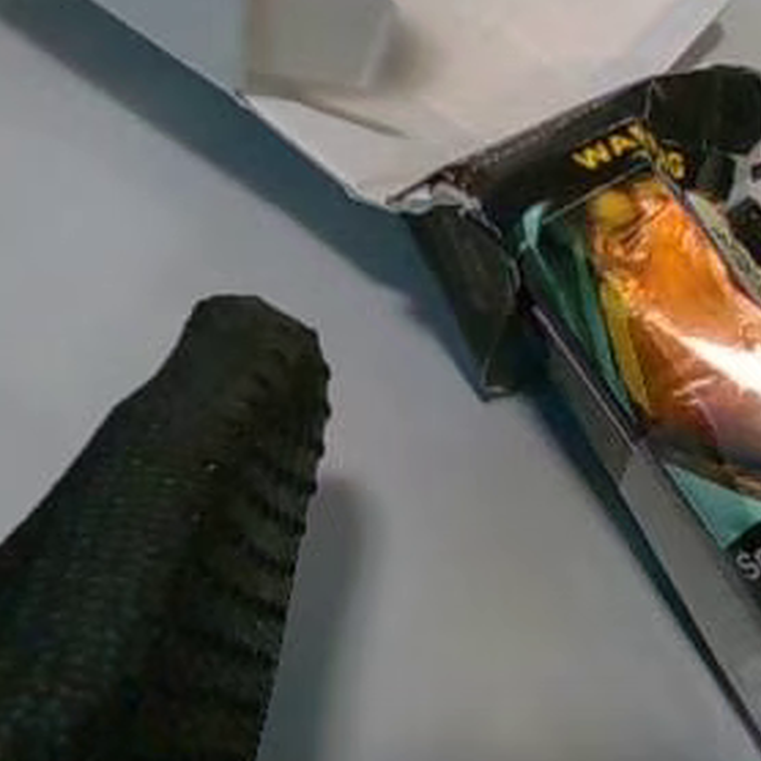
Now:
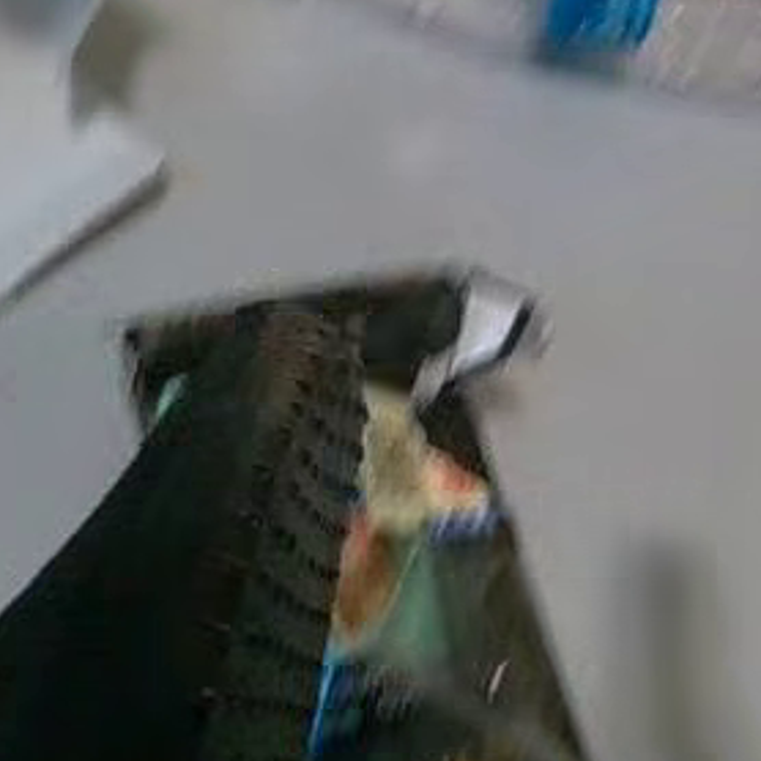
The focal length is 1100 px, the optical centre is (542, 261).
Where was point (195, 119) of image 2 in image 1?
[753, 6]
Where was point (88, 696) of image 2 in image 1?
on the gripper
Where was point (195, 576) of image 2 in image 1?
on the gripper
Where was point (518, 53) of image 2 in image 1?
out of view
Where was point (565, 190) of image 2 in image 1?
out of view
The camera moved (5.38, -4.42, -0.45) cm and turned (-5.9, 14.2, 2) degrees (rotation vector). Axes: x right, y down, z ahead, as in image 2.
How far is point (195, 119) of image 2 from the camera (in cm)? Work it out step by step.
Match in image 1: (753, 6)
Lens distortion: small
Without the rotation = (753, 6) rotated by (5.9, -14.2, -2) degrees = (469, -115)
Disparity in x = 469 - 195 = 274 px
Pixels from centre = 469 - 542 = -73 px
Depth = (focal length * move right - pixels from centre * move ahead) / disparity = (1100 * 5.38 - (-73) * (-0.45)) / 274 = (5918 - 32.85) / 274 = 5885.15 / 274 = 21.5 cm
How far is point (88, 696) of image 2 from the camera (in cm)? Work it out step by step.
Match in image 1: it moves with the camera, so can't triangulate
Depth: about 5.9 cm
